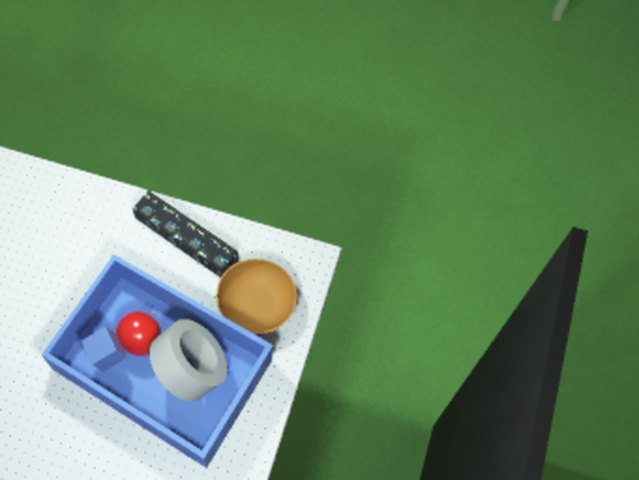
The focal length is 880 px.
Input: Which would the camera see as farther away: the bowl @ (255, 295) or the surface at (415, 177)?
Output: the surface at (415, 177)
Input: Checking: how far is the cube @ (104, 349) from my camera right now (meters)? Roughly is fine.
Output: 1.3 metres
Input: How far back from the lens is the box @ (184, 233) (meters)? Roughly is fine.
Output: 1.5 metres
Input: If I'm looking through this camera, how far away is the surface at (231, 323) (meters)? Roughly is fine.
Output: 1.4 metres
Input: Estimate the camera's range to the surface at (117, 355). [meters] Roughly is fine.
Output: 1.3 metres
